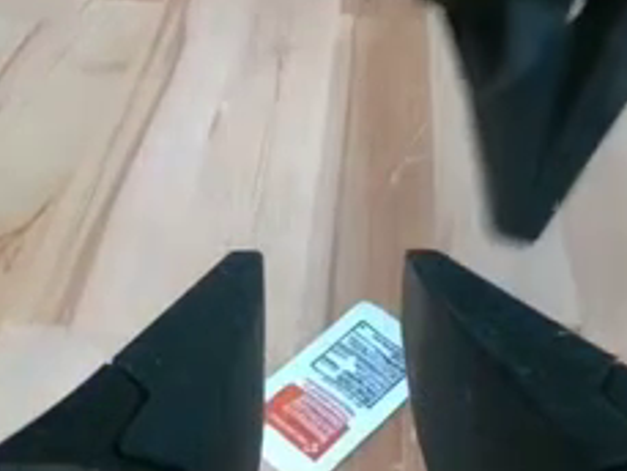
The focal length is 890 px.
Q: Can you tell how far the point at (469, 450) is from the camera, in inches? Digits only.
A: 3.4
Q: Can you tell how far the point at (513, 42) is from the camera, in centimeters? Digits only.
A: 20.7
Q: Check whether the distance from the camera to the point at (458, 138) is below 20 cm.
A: no
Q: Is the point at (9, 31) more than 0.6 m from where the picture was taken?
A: no
